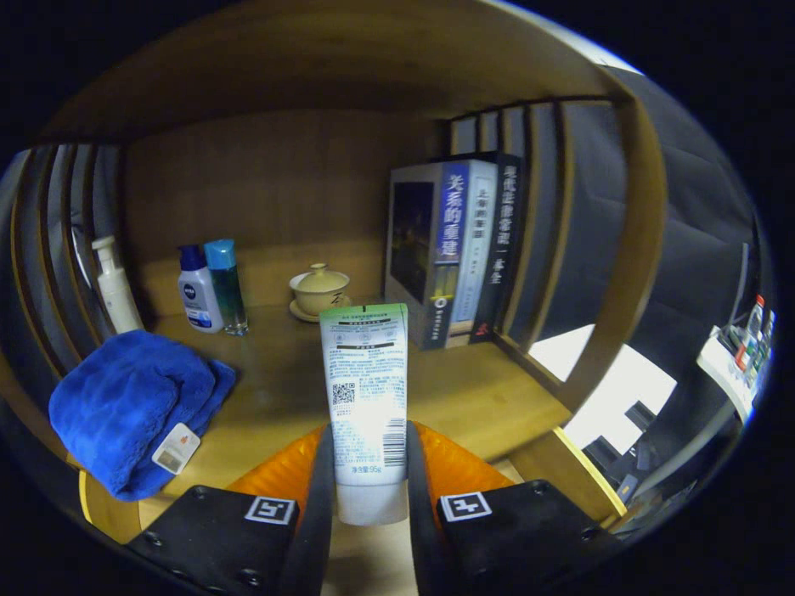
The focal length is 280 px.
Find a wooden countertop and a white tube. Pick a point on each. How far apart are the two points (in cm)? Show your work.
Wooden countertop: at (465, 395), depth: about 27.5 cm
White tube: at (365, 399), depth: about 12.3 cm
Gap across the image: about 11.8 cm
Depth gap = 27.5 - 12.3 = 15.2 cm
Distance = sqrt(gap across the image^2 + depth gap^2) = sqrt(11.8^2 + 15.2^2) = 19.2 cm
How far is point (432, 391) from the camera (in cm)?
28.4
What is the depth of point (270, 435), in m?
0.222
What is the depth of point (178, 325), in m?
0.403
